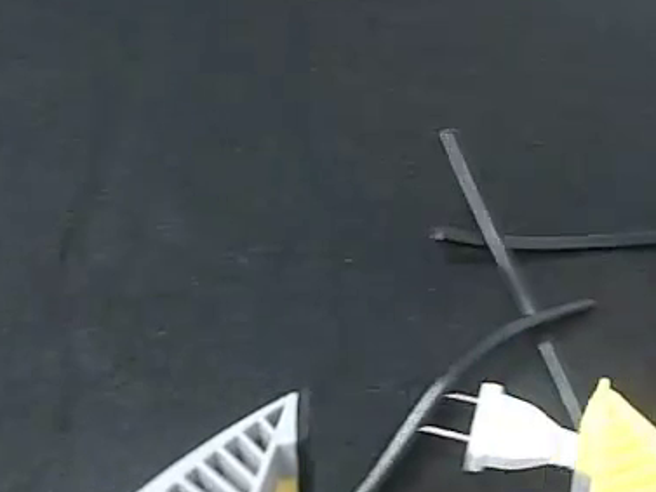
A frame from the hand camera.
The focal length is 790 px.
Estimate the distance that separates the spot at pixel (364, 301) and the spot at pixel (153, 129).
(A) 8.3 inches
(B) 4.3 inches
(B) 4.3 inches
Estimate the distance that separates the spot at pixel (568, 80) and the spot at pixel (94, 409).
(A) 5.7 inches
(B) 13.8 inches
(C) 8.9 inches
(C) 8.9 inches
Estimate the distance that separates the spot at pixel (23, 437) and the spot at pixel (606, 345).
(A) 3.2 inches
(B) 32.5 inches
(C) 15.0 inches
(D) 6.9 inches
(D) 6.9 inches
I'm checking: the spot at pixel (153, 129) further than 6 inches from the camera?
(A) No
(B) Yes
(B) Yes
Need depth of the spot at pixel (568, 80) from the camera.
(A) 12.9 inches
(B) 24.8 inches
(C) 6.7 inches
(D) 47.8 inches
(A) 12.9 inches
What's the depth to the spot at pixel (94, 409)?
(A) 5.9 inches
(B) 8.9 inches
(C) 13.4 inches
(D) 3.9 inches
(B) 8.9 inches
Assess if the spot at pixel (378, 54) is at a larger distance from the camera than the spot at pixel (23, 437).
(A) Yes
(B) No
(A) Yes
